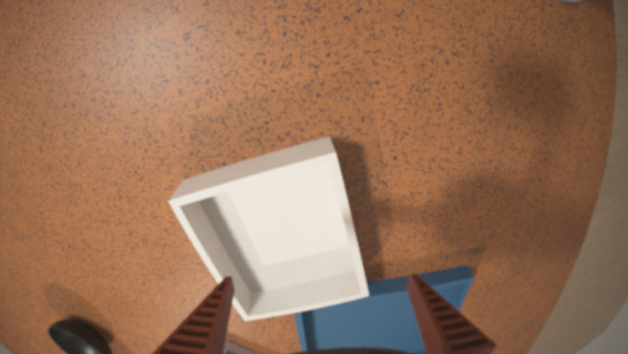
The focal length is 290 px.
For the fingers to point straight at the tray seen at x=379, y=315, how much horizontal and vertical travel is needed in inches?
right: 3 inches, down: 8 inches
Nearest to the fingers out of the point at x=452, y=158 and the tray seen at x=276, y=230?
the tray seen at x=276, y=230
What's the planar correction from the current tool axis to the point at x=409, y=143 in inches?
right: 3 inches, up: 1 inch
Is the point at x=294, y=12 on the left or right of the gripper as seen in the photo?
left
How much more forward travel do the fingers need to be level with the tray seen at x=379, y=315 in inches?
5 inches
What is the depth value of the point at x=409, y=143 in inches?
9 inches
